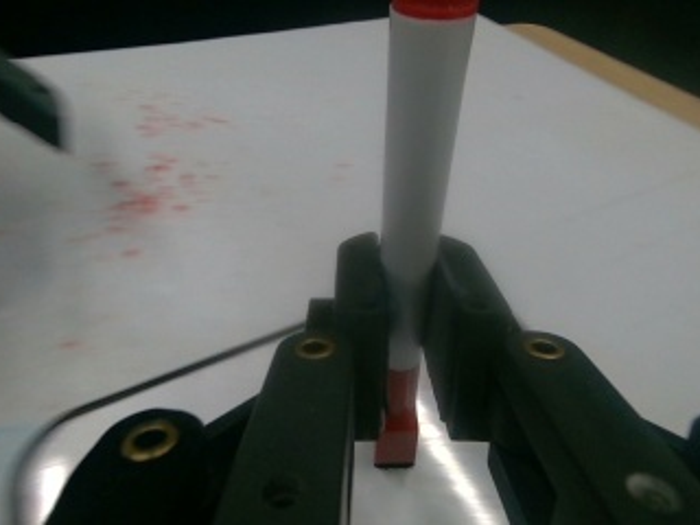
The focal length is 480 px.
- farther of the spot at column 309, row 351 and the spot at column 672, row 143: the spot at column 672, row 143
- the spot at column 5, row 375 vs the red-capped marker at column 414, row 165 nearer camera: the red-capped marker at column 414, row 165
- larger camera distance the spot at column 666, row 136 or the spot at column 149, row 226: the spot at column 666, row 136
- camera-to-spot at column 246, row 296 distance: 180 millimetres
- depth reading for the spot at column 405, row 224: 83 millimetres
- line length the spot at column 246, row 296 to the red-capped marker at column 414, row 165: 119 millimetres
